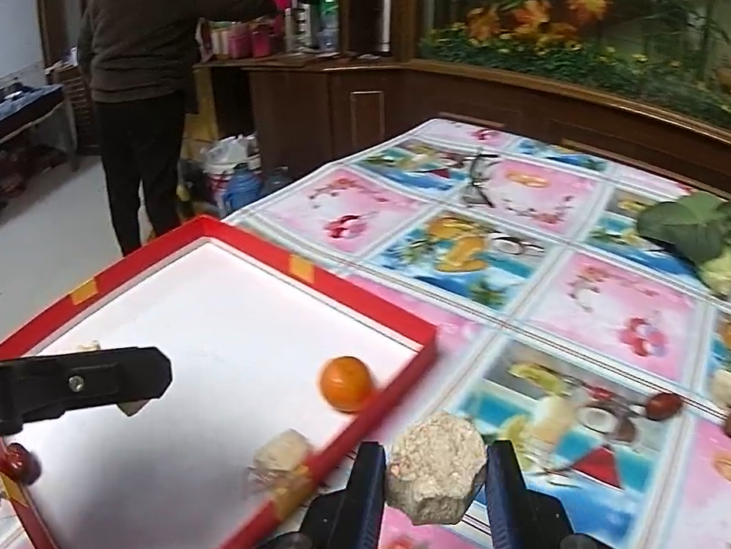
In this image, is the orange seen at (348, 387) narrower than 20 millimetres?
no

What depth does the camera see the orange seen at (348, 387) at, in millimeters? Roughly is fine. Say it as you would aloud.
two hundred fifty-two millimetres

